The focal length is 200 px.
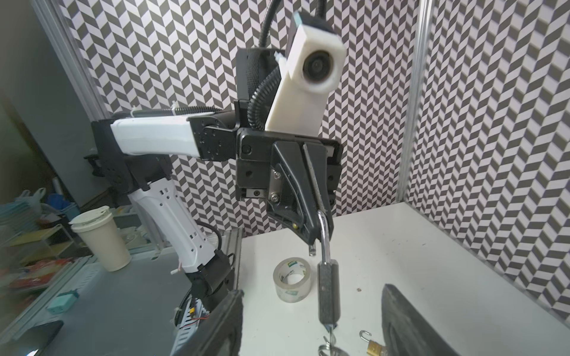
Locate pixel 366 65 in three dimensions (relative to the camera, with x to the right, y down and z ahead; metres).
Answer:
(0.214, -0.398, 0.679)

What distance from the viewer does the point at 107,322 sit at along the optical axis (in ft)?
1.659

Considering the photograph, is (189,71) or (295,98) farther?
(189,71)

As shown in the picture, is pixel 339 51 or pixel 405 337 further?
pixel 339 51

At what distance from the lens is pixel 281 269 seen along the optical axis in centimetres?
56.7

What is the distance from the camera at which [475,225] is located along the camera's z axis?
596mm

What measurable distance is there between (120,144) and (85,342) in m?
0.485

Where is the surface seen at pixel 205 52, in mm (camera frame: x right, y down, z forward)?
(-284, -363, 563)

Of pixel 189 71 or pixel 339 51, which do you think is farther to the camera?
pixel 189 71

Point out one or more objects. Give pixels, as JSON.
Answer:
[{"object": "dark grey padlock", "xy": [328, 293]}, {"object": "key", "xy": [329, 336]}]

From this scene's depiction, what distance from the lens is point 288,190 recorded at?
160 mm

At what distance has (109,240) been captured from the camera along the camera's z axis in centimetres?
61.0

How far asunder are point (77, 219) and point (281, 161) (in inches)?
31.17

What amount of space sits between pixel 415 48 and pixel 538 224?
60.4cm

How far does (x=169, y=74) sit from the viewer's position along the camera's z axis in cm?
56.5

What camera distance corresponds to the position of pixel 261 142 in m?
0.157

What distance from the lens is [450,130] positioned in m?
0.629

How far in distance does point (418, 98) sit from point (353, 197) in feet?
1.417
